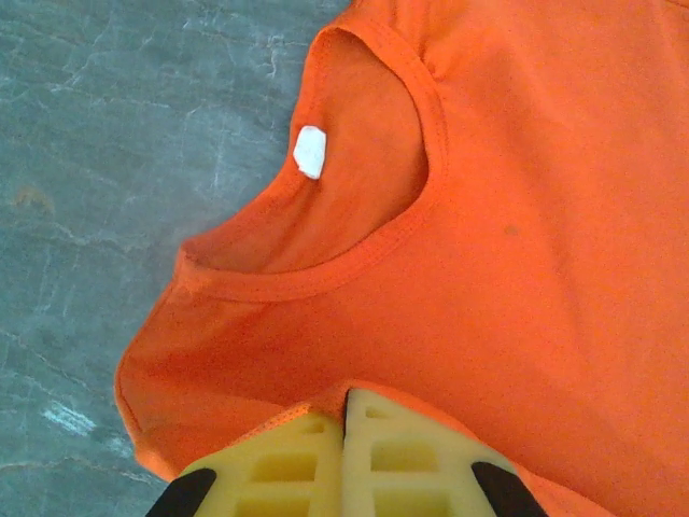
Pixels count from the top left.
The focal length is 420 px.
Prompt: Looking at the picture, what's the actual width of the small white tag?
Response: 16 mm

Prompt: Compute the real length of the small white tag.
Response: 25 mm

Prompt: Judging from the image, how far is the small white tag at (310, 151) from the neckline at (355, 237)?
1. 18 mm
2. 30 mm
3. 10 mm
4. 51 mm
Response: 4

